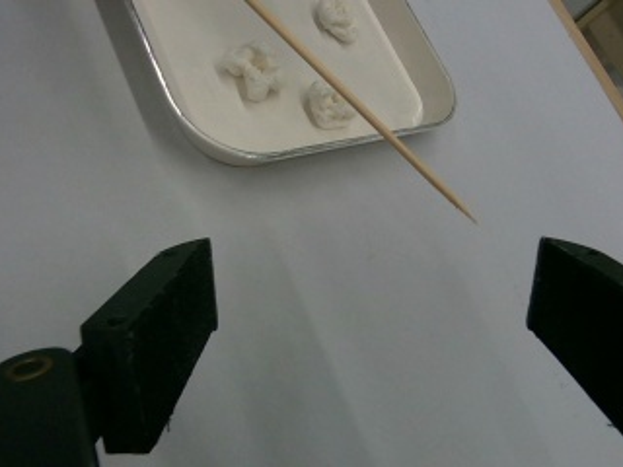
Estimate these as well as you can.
<question>Could you estimate how far point <489, 90> is from the camera, in inches? Number only.</question>
<answer>10.7</answer>
<question>Okay, point <154, 35> versus point <86, 119>: which one's closer to the camera?</question>
<answer>point <86, 119></answer>
<question>Estimate the distance from the camera to point <368, 407>. [inches] Number only.</question>
<answer>6.0</answer>
<question>How far from the camera would you say point <41, 405> is, in inches? Number only.</question>
<answer>2.2</answer>
<question>what depth is point <337, 133> at
[inches] Number only.</question>
<answer>7.6</answer>
<question>Would point <333, 417> be more than 3.9 in from the camera in this shot? (yes/no)</question>
<answer>Yes</answer>
<question>what's the real distance point <333, 417> to point <368, 407>
[inches] Number only.</question>
<answer>0.6</answer>
